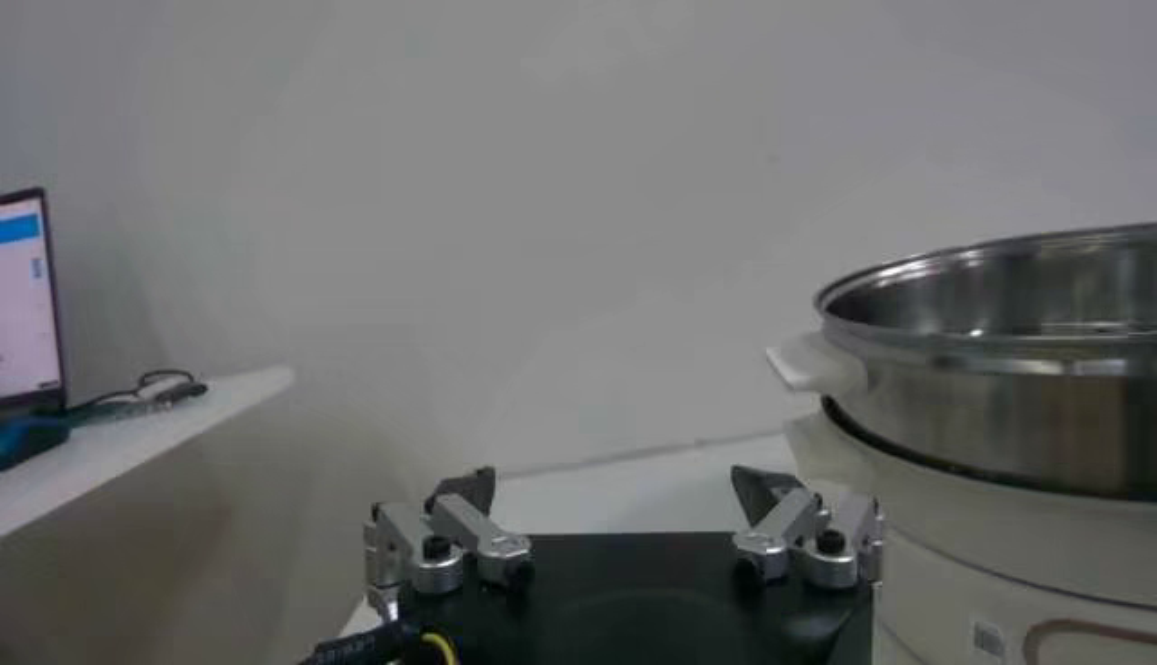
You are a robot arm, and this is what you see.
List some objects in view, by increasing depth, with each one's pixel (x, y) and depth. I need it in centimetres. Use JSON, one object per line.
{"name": "stainless steel pot", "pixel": [1027, 360], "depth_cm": 25.8}
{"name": "white electric cooker", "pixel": [977, 573], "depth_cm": 30.6}
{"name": "laptop", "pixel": [31, 355], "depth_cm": 65.1}

